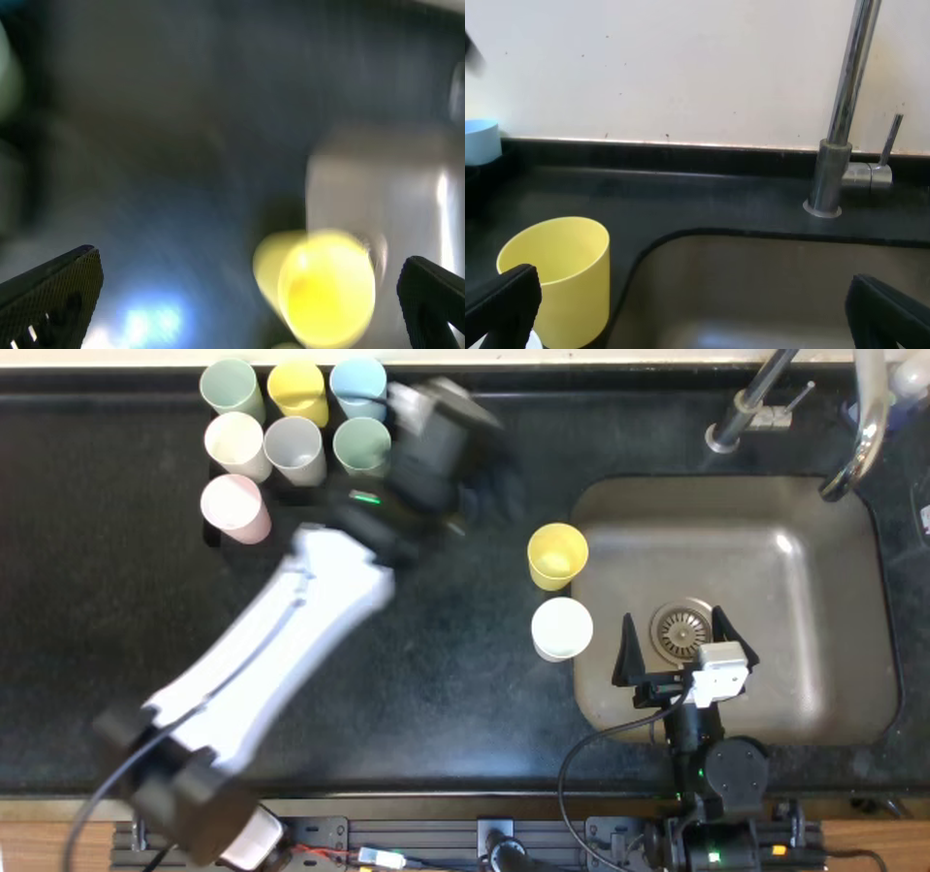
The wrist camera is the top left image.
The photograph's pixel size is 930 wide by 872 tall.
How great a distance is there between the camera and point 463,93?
39.5 cm

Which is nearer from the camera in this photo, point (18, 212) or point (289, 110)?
point (18, 212)

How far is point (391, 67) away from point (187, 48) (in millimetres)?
260

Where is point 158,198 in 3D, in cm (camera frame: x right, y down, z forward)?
(-6.6, 2.1, 28.1)

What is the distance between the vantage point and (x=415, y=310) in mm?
82

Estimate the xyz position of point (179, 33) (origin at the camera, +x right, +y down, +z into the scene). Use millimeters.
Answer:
(-52, -140, 311)

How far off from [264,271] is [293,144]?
0.141 m

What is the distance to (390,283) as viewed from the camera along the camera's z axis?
350 millimetres

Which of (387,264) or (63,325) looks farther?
(387,264)

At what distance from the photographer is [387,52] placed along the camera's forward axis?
38.6 centimetres

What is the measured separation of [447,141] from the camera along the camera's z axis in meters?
0.413

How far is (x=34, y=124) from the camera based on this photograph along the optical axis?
0.258 m

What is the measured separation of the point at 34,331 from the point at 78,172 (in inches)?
8.16

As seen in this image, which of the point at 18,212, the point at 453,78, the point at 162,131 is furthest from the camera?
the point at 453,78

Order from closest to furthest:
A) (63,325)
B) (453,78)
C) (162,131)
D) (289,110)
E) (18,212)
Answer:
1. (63,325)
2. (18,212)
3. (162,131)
4. (289,110)
5. (453,78)

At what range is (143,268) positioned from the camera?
0.269 metres

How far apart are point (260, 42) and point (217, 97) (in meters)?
0.083

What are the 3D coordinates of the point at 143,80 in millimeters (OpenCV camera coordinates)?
(-83, -87, 292)

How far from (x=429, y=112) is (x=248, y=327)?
352 mm

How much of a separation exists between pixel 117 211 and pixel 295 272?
0.521 ft

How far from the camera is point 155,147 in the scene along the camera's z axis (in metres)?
0.287

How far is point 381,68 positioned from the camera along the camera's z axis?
0.392 metres

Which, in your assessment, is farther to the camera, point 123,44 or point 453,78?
point 453,78
